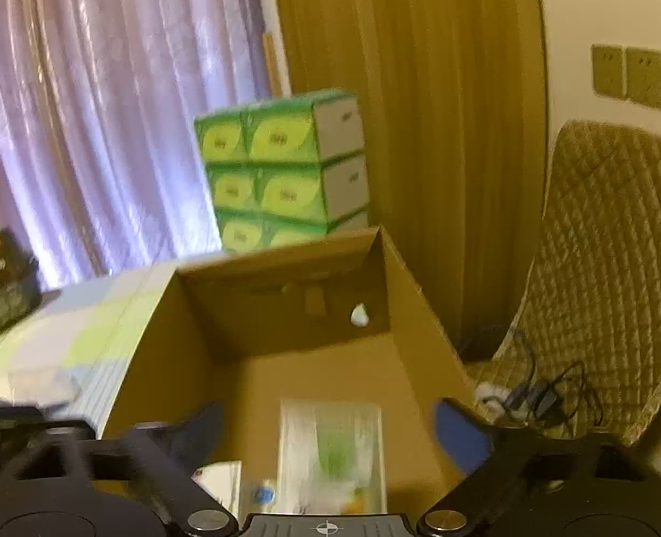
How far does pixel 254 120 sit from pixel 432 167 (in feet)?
1.167

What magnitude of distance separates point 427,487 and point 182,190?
1488mm

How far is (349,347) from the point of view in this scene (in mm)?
443

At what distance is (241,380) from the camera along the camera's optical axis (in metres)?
0.419

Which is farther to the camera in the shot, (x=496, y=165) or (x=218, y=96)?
(x=218, y=96)

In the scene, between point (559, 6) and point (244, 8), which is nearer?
point (559, 6)

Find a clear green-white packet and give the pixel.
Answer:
(331, 452)

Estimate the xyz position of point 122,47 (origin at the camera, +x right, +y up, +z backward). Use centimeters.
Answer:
(-76.5, 84.7, -121.3)

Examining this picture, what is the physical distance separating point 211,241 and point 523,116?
128.2cm

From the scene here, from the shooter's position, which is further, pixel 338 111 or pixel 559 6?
pixel 559 6

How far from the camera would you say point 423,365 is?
0.303 meters

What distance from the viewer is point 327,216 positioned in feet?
1.711

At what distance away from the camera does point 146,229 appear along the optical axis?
1538 millimetres

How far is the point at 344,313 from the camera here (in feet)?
1.410

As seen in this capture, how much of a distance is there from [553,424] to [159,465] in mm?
761

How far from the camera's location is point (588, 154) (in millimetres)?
553

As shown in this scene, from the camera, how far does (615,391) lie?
1.651 feet

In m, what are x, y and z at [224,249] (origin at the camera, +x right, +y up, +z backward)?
(-0.190, 0.035, -0.713)
